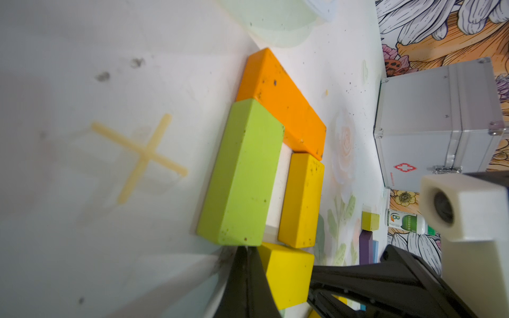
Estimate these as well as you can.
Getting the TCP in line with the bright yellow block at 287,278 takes 2.3 cm right and 2.2 cm down.
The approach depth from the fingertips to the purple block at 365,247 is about 13.5 cm.
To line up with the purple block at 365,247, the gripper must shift right.
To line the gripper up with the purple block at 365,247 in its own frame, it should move 19.4 cm right and 17.5 cm down.
